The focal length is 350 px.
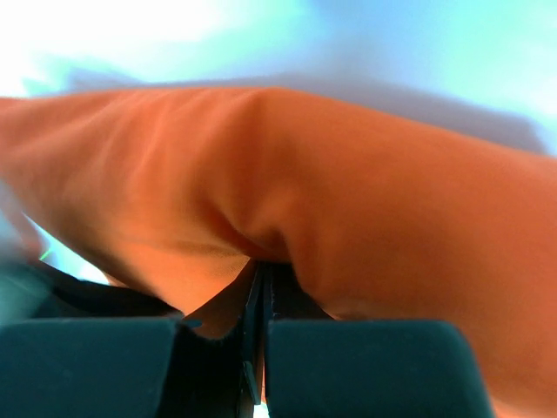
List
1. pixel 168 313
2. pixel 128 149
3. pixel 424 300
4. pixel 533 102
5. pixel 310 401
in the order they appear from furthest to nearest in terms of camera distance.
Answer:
pixel 168 313 → pixel 128 149 → pixel 424 300 → pixel 533 102 → pixel 310 401

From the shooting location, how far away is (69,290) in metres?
0.14

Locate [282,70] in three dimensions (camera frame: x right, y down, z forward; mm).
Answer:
(1, -41, 98)

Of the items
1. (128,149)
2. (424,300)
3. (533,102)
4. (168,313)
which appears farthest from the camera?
(168,313)

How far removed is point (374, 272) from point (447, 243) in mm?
22

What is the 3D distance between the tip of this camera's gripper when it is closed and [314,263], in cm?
4.5

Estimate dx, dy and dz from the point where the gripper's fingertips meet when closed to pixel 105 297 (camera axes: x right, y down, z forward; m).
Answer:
(-0.073, 0.019, 0.003)

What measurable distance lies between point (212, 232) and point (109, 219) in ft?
0.15

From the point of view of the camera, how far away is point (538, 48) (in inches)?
2.77

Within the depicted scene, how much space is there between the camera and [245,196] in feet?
0.37

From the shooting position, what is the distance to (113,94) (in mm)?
134

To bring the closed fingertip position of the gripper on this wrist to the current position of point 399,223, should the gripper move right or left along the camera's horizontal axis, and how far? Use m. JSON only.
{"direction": "right", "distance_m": 0.039}

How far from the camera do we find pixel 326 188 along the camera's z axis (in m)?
0.10

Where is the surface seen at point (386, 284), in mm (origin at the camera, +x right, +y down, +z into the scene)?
(32, 22, 102)

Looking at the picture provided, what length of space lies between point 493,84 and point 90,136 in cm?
13.4

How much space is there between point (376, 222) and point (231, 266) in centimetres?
6.6

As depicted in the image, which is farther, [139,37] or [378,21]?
[139,37]

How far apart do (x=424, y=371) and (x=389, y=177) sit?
0.07 m

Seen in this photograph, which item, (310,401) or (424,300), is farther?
(424,300)

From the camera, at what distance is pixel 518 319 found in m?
0.09

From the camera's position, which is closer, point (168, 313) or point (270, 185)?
point (270, 185)

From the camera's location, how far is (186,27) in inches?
4.09

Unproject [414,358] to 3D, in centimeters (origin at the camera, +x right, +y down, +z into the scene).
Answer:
(1.2, 1.3, 3.1)

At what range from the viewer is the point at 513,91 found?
7.7 centimetres

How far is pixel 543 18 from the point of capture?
6.7 centimetres

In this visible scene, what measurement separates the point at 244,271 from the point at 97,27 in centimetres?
10.0

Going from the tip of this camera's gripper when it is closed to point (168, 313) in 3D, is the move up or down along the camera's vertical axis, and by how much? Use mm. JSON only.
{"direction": "down", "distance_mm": 31}
